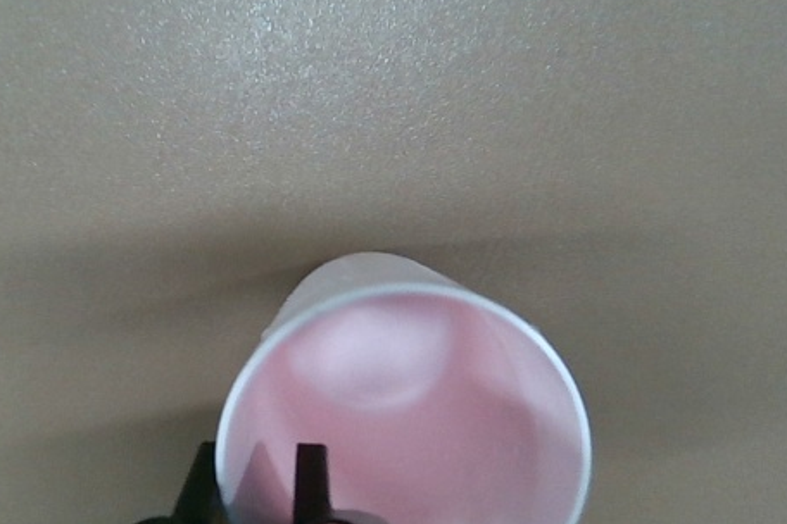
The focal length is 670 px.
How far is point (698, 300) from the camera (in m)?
0.21
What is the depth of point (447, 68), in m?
0.20
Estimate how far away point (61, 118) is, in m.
0.20
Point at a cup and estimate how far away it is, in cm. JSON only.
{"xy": [446, 411], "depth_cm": 19.6}
